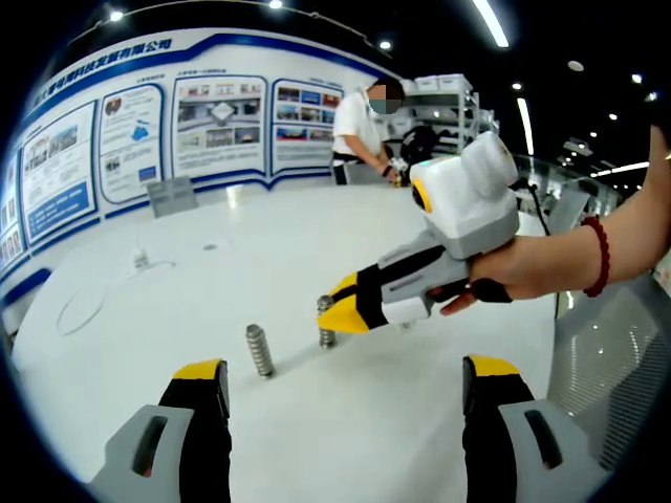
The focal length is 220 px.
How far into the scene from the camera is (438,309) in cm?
27.0

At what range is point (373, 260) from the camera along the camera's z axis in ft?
1.318

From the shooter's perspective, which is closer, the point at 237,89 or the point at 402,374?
the point at 402,374

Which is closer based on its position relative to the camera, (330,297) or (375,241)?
(330,297)

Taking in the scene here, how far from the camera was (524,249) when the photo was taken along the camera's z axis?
123 millimetres

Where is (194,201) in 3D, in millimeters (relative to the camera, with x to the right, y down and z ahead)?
(-1239, -467, 1544)

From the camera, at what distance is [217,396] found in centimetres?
6.4

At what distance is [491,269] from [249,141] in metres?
2.321

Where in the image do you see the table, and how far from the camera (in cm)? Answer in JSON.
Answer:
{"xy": [252, 262], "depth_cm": 38.1}

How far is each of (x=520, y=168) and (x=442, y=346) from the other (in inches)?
219.24

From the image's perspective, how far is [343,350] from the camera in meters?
0.212

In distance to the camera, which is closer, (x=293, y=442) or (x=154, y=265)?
(x=293, y=442)

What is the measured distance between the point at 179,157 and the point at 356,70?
96.93 inches

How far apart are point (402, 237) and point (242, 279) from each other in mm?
368

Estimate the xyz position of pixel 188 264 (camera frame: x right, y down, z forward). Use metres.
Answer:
(-0.302, 0.015, 0.364)

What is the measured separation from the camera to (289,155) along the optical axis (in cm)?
223.6

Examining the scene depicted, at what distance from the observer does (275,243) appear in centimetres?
46.5

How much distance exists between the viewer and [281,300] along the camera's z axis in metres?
0.285
